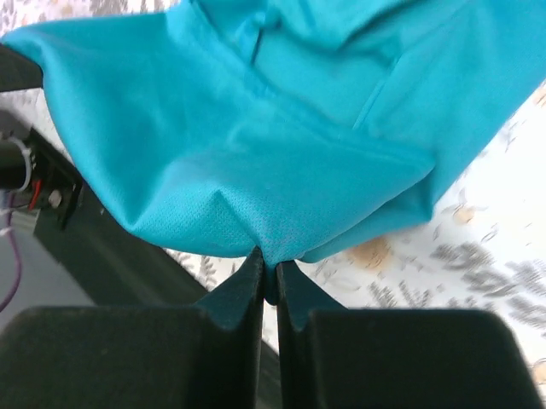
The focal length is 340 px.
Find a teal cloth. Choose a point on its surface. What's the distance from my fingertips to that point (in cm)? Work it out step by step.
Where the fingertips would meet: at (270, 251), depth ~ 14.9 cm
Teal cloth: at (302, 129), depth ~ 22.4 cm
Ahead = object depth - fingertip depth = 22.4 - 14.9 = 7.5 cm
Right of the fingertips ~ 2.1 cm
Down from the fingertips ~ -7.1 cm
Distance = sqrt(ahead**2 + right**2 + down**2) = sqrt(7.5**2 + 2.1**2 + (-7.1)**2) = 10.5 cm
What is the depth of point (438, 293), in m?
0.213
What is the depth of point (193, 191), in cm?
15.3
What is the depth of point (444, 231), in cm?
21.0
